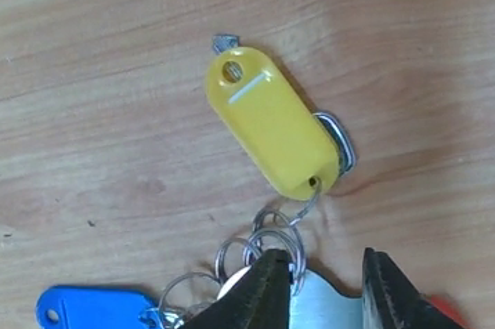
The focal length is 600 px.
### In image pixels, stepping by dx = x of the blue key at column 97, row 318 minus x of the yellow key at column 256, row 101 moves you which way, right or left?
left

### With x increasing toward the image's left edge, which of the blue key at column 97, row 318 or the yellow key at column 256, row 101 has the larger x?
the blue key

